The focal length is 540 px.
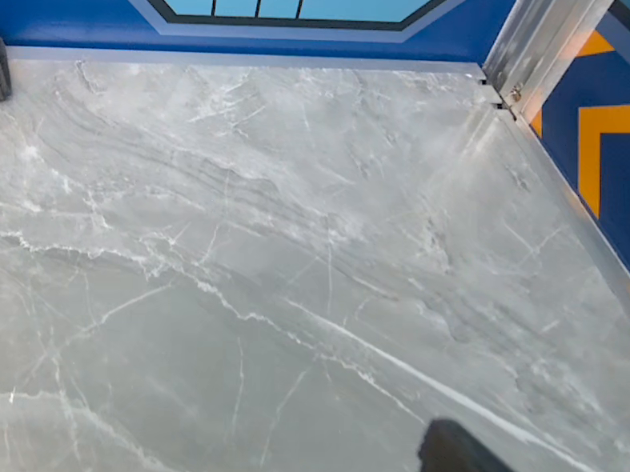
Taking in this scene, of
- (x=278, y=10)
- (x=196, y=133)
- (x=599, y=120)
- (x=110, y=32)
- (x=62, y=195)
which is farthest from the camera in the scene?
(x=599, y=120)

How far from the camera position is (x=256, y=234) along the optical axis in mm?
333

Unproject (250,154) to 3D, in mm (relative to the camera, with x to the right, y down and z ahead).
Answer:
(-44, -52, 370)

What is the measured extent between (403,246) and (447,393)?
3.21 inches

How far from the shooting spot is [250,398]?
277 millimetres

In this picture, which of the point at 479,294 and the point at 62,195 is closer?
the point at 62,195

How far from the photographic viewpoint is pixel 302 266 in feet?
1.080

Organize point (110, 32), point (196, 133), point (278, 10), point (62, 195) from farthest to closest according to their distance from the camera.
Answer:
point (278, 10) → point (110, 32) → point (196, 133) → point (62, 195)

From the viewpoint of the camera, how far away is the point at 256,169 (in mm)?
364

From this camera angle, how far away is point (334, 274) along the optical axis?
33.2cm

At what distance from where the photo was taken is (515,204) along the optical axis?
40.3cm

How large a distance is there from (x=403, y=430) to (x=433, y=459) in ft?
0.630

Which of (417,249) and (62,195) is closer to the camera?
(62,195)

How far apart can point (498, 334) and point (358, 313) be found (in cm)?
7.3

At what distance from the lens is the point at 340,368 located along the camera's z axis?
300 mm

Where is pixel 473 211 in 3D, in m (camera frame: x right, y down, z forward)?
(0.095, -0.018, 0.390)

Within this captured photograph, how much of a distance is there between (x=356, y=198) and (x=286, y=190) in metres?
0.045

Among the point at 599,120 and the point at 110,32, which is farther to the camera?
the point at 599,120

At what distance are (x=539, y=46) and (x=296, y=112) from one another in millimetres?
219

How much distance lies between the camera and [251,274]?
0.316m

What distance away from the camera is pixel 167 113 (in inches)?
14.69

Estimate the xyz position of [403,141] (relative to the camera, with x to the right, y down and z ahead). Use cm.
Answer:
(5.9, -6.6, 41.5)

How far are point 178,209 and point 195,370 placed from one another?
0.095 meters
